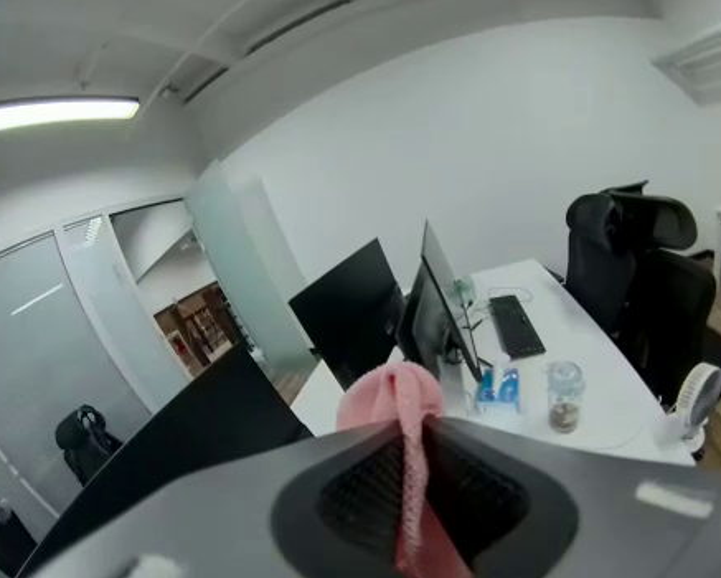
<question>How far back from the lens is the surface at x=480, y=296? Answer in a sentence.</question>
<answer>The camera is 44.7 inches from the surface at x=480, y=296.</answer>
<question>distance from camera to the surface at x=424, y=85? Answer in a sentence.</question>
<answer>The camera is 62.8 inches from the surface at x=424, y=85.</answer>
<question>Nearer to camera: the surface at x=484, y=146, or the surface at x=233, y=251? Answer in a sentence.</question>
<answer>The surface at x=484, y=146 is the nearer one.</answer>
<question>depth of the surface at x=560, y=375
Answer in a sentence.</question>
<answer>It's roughly 14.6 inches from the lens.</answer>
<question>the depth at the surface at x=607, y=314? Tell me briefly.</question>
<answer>Estimated at 21.8 inches.</answer>
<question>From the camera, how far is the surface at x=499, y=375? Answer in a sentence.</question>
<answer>It's about 21.7 inches away.</answer>
